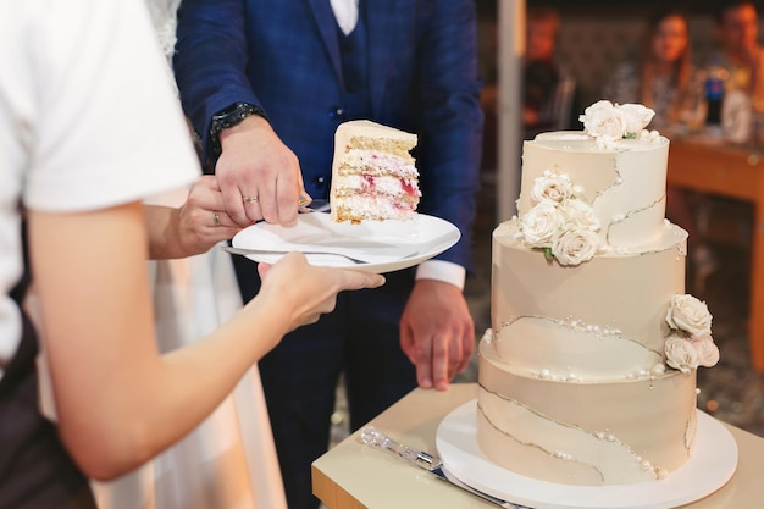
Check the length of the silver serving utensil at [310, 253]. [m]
approx. 0.199 metres
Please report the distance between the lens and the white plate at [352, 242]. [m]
approx. 1.381 metres
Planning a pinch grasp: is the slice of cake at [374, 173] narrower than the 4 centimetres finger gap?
nope
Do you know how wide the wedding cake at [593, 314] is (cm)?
approx. 21.7 centimetres
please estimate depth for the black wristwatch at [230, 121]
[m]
approx. 1.448 metres
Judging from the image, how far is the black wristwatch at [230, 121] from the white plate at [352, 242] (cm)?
approx. 20.7 centimetres
